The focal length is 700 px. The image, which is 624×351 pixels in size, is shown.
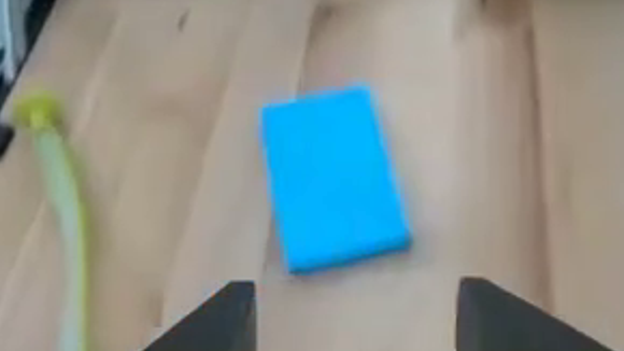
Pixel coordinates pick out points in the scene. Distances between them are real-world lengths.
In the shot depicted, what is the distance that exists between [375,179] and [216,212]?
0.287 feet

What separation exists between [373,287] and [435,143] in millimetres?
92

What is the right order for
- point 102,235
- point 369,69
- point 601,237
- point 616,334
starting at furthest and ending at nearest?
point 369,69 > point 102,235 > point 601,237 > point 616,334

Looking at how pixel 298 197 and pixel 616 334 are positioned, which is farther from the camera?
pixel 298 197

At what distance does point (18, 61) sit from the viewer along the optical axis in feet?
1.53

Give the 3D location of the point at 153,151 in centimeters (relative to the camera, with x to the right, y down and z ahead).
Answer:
(-9.2, -1.4, 40.5)

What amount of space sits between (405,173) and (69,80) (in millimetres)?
232

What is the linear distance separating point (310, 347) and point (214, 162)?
12.7 centimetres

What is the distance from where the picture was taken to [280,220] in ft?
1.13

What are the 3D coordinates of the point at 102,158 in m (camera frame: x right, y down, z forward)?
(-0.124, -0.010, 0.409)

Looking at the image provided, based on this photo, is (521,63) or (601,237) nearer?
(601,237)

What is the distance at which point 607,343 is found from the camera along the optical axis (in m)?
0.30

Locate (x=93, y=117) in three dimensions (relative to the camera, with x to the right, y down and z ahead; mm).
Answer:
(-136, -36, 430)

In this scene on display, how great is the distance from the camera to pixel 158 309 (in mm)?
343

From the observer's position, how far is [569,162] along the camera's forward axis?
0.36 meters

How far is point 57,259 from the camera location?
37.0cm

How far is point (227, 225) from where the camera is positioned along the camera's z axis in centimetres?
36.7

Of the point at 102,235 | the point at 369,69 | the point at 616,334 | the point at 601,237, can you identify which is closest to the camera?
the point at 616,334

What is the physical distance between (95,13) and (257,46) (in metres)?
0.13

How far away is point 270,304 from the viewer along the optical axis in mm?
335

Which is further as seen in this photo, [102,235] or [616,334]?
[102,235]

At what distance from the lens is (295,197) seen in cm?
35.2

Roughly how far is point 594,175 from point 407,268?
4.20 inches
